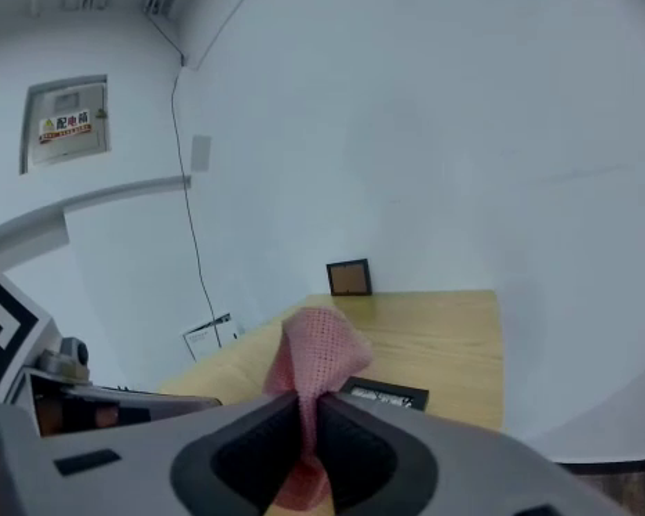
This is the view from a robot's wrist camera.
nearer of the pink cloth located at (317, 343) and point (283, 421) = point (283, 421)
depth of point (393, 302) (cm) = 52.5
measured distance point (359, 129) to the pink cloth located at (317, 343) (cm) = 59.2
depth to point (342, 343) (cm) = 10.4
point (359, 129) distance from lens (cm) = 53.1
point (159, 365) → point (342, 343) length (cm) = 118.1
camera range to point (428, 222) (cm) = 48.8
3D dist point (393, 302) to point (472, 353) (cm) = 27.1
